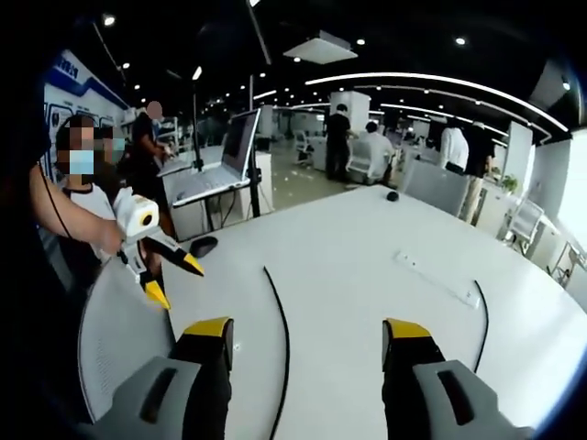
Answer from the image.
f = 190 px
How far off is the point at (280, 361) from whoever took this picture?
26.3 centimetres
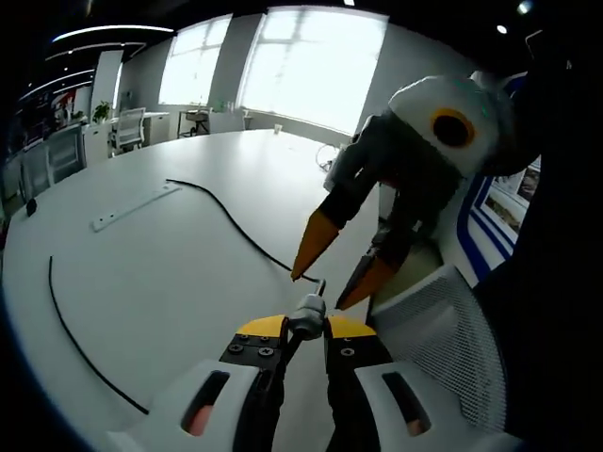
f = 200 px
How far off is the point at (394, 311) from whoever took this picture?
27.3 centimetres
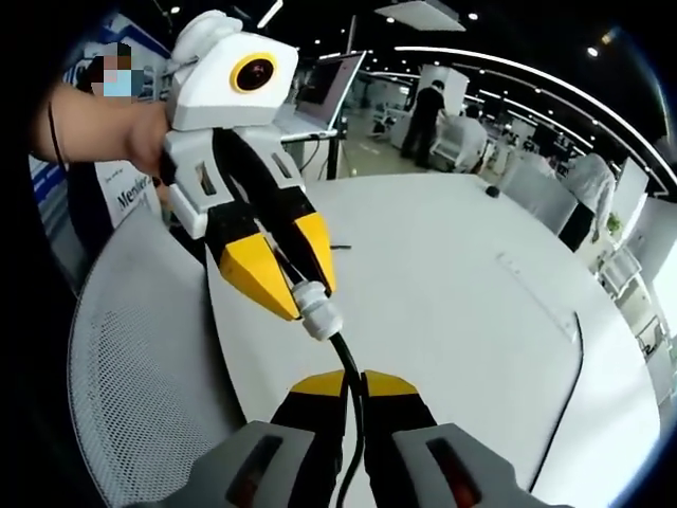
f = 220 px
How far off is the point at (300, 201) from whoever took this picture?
13.3 centimetres
